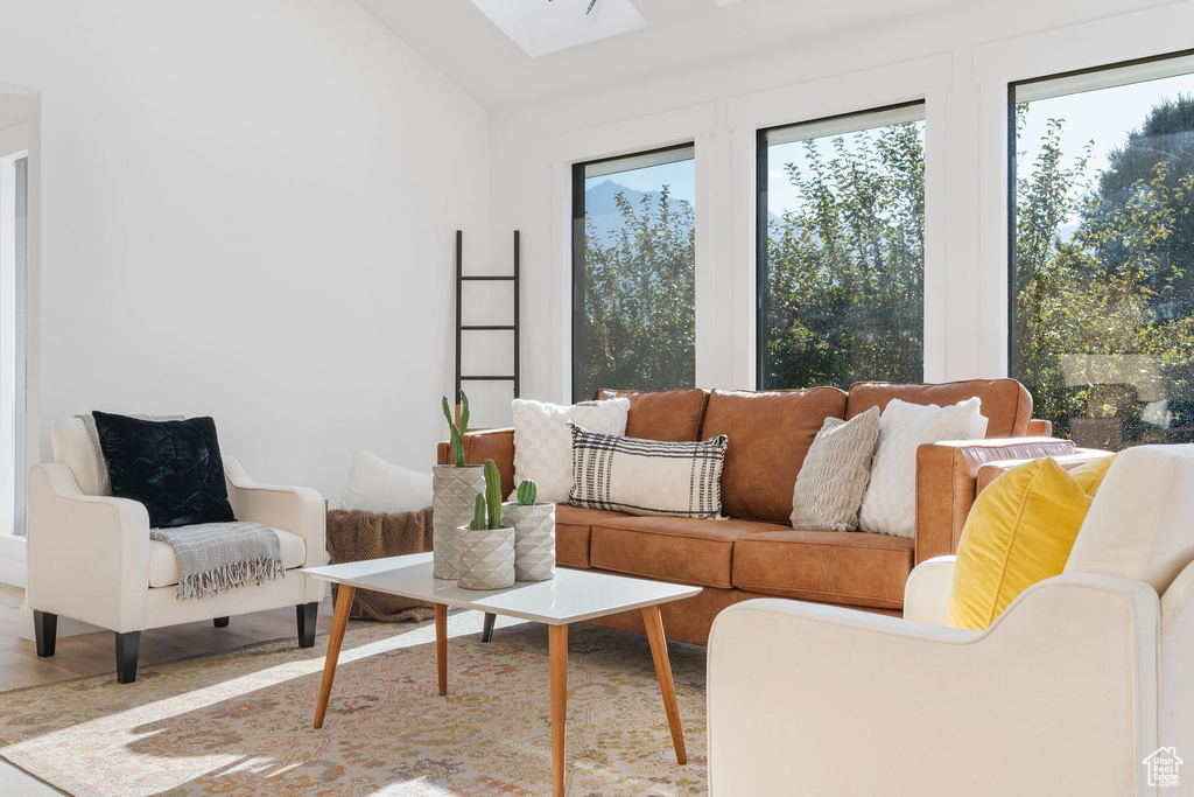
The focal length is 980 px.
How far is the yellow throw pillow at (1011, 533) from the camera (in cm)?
143.8
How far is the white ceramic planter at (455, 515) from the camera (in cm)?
254.1
